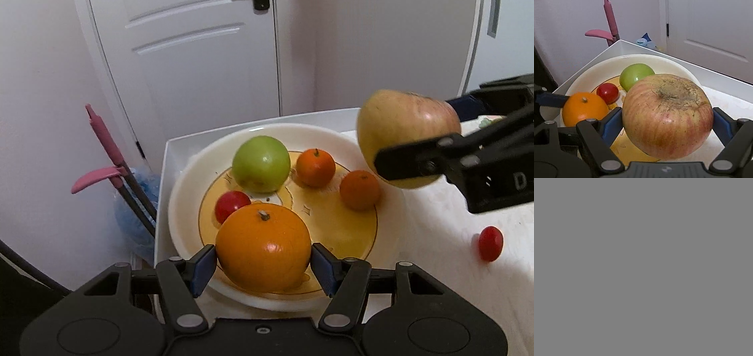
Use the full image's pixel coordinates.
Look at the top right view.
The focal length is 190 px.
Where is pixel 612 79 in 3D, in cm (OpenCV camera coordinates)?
(-5.4, -1.5, 32.3)

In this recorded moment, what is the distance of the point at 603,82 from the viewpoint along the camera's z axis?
320 mm

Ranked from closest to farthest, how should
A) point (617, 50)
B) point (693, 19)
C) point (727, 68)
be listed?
1. point (617, 50)
2. point (693, 19)
3. point (727, 68)

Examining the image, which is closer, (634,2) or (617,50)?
(617,50)

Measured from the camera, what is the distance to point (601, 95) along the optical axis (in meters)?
0.276

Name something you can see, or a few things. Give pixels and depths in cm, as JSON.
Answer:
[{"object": "big red-yellow apple", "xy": [667, 115], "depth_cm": 10.9}]

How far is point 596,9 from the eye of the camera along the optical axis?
0.843m

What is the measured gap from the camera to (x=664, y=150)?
0.113 metres

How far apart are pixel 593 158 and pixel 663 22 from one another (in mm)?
1383

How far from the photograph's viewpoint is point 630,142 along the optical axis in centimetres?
24.6

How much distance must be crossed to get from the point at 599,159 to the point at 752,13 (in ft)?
3.773

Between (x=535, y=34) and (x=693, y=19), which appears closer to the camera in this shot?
(x=535, y=34)

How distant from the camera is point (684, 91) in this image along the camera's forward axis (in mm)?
124

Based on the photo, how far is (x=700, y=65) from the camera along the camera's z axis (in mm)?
1414

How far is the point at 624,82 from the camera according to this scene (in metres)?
0.267

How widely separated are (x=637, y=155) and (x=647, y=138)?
0.434ft

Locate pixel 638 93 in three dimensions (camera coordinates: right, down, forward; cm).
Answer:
(-0.4, 0.3, 12.4)

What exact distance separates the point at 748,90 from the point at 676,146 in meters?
0.198
